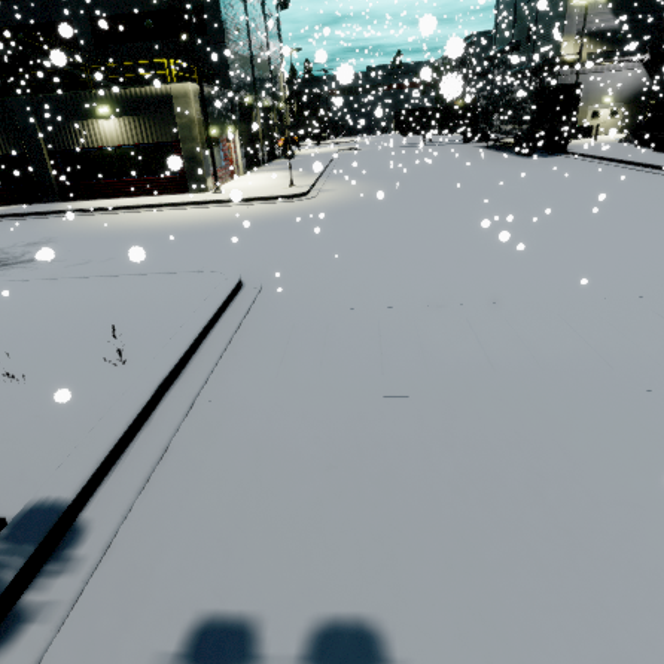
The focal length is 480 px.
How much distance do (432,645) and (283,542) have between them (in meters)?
1.33

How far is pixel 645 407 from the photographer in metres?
5.12

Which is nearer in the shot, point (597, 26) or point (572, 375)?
point (572, 375)

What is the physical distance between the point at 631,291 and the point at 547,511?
6.00 metres

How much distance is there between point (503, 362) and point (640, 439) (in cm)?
190

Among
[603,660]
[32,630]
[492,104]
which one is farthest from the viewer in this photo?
[492,104]

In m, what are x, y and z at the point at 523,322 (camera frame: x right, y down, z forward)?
(2.94, -0.13, 7.41)

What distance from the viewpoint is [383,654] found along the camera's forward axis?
9.40 feet

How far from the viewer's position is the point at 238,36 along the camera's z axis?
1297 inches

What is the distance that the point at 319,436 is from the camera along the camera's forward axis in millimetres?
4977

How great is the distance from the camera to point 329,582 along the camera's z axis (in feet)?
11.0

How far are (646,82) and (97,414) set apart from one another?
49611mm

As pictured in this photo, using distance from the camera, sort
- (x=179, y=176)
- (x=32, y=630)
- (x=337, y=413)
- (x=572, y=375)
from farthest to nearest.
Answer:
(x=179, y=176)
(x=572, y=375)
(x=337, y=413)
(x=32, y=630)

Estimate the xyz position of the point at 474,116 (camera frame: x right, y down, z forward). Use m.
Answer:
(14.08, -21.27, 48.55)

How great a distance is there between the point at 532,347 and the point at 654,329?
6.11 feet

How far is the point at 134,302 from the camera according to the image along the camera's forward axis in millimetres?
8684

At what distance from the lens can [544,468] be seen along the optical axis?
433 cm

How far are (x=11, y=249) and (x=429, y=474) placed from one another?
16499mm

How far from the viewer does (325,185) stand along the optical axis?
2557 cm

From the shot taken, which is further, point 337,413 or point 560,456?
point 337,413

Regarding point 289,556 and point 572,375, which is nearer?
point 289,556

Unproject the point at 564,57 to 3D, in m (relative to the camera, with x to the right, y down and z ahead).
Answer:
(19.37, -22.79, 41.05)

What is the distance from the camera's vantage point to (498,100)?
37456mm
